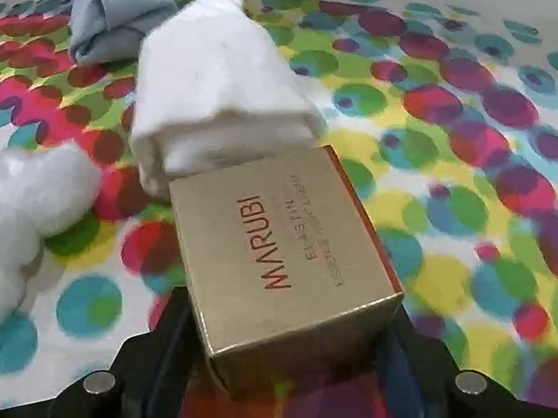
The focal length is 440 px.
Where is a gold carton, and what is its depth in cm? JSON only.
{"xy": [291, 277], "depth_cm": 8.7}
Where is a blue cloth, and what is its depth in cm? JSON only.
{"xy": [122, 3], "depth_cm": 18.4}
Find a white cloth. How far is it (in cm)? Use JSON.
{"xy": [220, 98], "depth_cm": 12.9}
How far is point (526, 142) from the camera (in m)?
0.172
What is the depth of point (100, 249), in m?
0.146
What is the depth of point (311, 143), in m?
0.151
